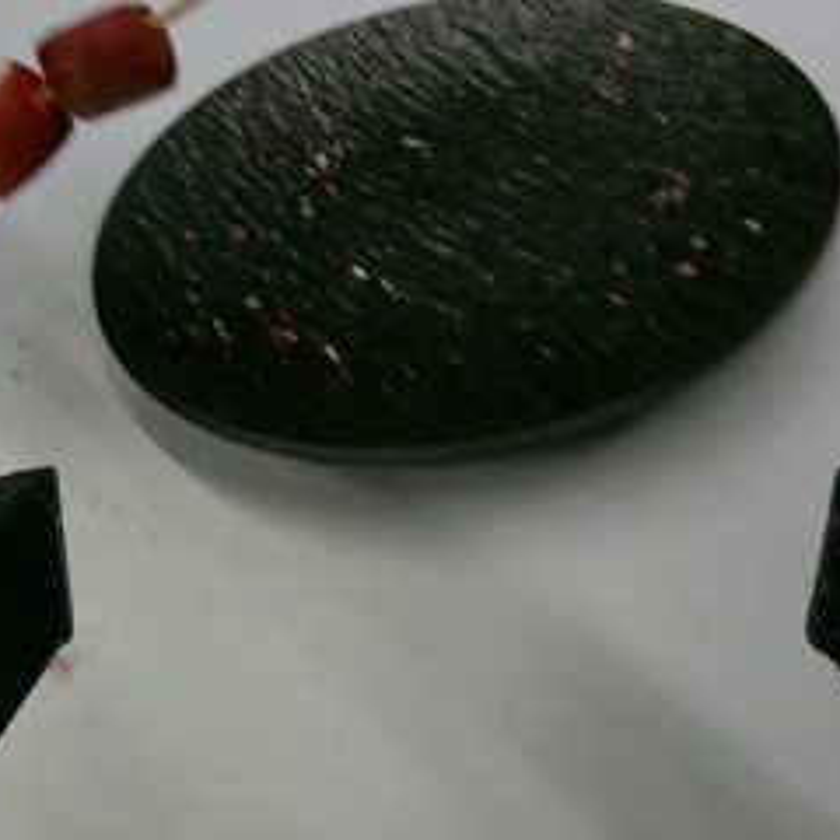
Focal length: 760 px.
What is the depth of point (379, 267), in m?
0.217
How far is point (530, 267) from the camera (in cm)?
20.3
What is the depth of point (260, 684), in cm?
15.8
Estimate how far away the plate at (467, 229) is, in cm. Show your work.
Actual size ~ 19.9 cm
Opposite edges: (103, 231), (827, 231)
Size in pixels = 827 - 103 = 724 px
Depth = focal length * actual size / size in pixels = 760 * 19.9 / 724 = 20.9 cm
